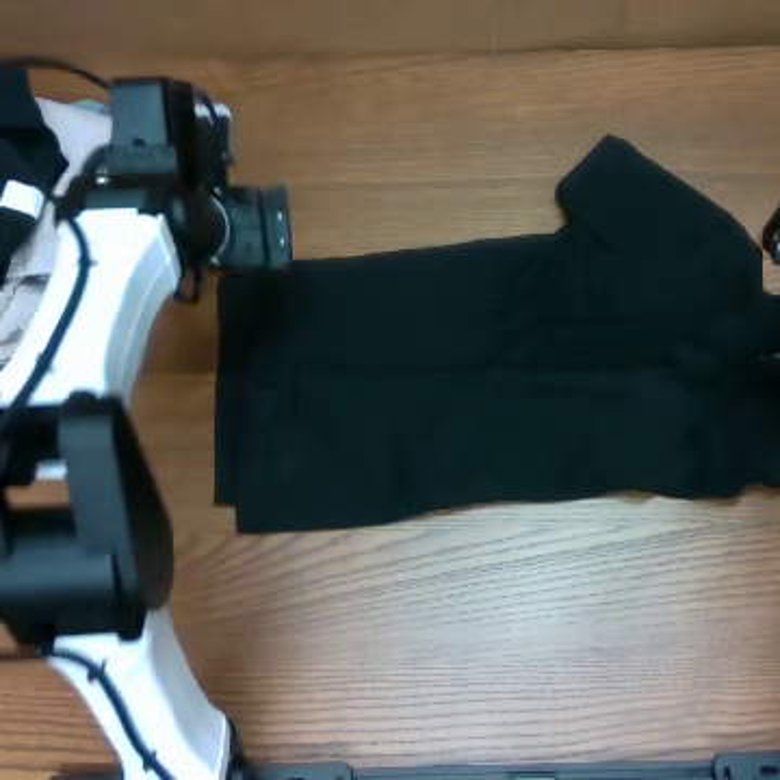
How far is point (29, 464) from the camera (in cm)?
50.7
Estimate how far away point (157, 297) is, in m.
0.61
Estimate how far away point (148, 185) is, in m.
0.63
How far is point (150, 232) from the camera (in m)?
0.60
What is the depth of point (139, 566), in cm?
49.3
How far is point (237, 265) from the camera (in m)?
0.81
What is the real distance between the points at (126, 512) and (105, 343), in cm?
9.9
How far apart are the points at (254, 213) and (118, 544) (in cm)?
39.4
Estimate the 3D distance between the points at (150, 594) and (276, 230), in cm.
40.1
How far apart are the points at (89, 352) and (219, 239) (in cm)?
27.7
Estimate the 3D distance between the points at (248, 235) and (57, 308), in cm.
28.6
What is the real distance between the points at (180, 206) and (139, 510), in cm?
22.9
